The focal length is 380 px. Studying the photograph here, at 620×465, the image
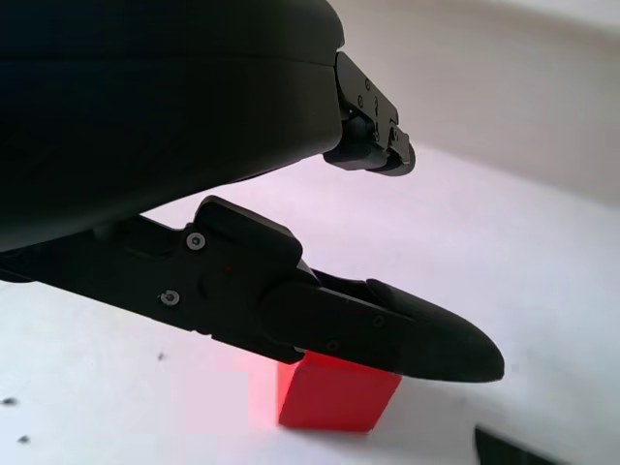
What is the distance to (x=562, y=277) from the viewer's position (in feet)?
0.984

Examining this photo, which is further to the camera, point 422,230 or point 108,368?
point 422,230

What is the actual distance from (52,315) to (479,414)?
233 mm

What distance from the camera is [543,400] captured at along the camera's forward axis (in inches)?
8.45

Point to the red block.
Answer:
(335, 394)

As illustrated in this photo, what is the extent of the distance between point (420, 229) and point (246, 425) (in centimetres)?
20.8

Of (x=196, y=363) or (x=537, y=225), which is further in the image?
(x=537, y=225)

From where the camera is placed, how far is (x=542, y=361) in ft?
0.771

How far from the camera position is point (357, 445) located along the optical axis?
0.180m

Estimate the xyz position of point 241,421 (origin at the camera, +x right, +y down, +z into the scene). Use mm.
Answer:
(-32, 91, 178)

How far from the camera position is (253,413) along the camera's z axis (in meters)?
0.181

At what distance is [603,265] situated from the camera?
318mm

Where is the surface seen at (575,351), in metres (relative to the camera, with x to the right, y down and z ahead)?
(0.174, 0.080, 0.246)

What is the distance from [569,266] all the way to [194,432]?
30.7 cm

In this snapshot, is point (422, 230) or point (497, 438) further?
point (422, 230)

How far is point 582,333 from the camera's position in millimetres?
258

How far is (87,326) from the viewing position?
198 mm

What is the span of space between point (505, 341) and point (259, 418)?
16.3 cm
